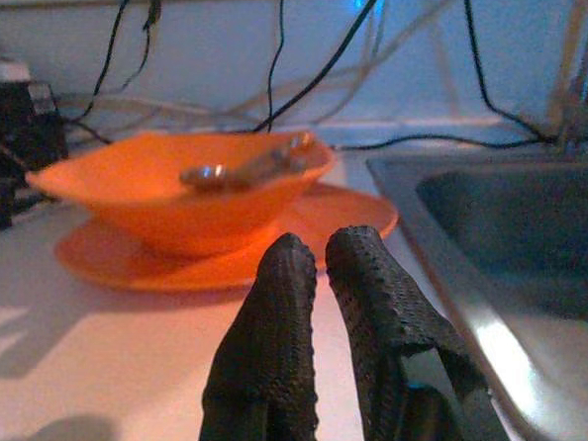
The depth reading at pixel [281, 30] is 0.49 meters.
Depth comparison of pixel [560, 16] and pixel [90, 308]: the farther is pixel [560, 16].
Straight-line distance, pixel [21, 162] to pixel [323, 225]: 0.37 meters.
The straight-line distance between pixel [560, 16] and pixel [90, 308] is 0.58 meters.
